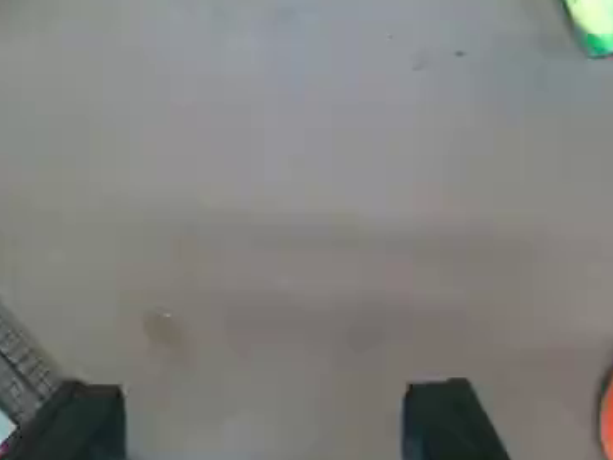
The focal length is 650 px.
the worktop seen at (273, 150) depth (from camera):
59.2 cm
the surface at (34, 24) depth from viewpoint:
57.4 cm
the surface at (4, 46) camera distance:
57.8 cm
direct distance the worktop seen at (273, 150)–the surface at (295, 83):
6.4 cm
